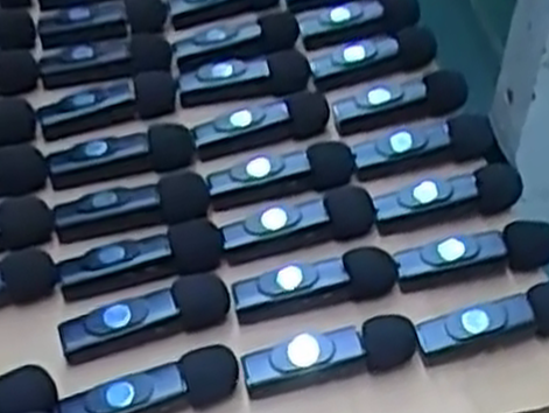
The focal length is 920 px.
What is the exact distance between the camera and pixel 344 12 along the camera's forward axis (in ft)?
1.546

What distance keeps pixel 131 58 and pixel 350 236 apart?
15.7 cm

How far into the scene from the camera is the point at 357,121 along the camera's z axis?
1.412 ft

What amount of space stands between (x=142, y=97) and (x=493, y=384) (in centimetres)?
21.7

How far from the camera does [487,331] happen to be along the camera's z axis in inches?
13.20

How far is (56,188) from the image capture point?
1.368ft

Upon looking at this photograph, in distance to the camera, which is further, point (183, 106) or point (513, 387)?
point (183, 106)

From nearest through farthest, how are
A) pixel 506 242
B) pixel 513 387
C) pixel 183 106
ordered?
pixel 513 387 → pixel 506 242 → pixel 183 106

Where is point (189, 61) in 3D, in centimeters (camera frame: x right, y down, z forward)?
(-4.2, -7.1, 46.6)

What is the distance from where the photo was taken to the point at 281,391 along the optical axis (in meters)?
0.335

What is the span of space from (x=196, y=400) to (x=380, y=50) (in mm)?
207

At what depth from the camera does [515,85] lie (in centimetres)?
39.9

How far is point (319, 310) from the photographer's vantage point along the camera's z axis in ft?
1.182

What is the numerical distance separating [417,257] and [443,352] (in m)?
0.042

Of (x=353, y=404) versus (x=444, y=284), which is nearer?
(x=353, y=404)

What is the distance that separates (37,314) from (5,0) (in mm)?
222

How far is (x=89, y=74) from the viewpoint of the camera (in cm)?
46.7

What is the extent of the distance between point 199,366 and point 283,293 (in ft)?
0.150

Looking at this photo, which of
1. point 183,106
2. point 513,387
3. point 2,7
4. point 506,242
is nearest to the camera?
point 513,387

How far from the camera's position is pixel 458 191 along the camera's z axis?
38.2 centimetres

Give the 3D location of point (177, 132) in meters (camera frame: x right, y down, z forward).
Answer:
(-0.043, -0.033, 0.422)

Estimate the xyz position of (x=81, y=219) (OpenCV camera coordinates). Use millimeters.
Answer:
(-80, 6, 391)

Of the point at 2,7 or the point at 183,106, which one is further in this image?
the point at 2,7
